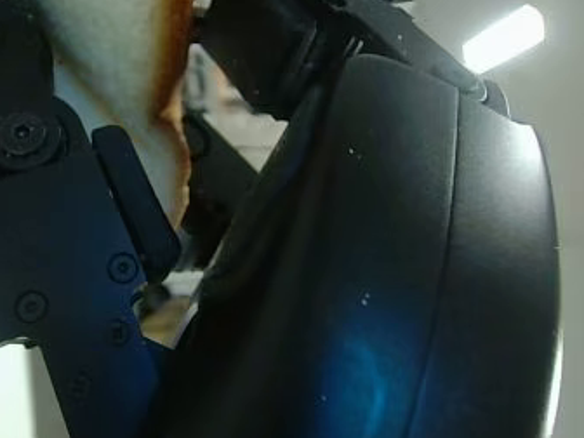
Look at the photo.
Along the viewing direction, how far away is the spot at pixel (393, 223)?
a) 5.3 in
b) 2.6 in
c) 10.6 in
b
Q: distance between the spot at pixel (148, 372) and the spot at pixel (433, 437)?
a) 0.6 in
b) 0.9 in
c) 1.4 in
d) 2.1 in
c
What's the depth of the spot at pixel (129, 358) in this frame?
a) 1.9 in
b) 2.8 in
b
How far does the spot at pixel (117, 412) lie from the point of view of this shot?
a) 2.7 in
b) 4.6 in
a
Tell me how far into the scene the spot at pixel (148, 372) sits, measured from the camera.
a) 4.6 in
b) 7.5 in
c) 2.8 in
c
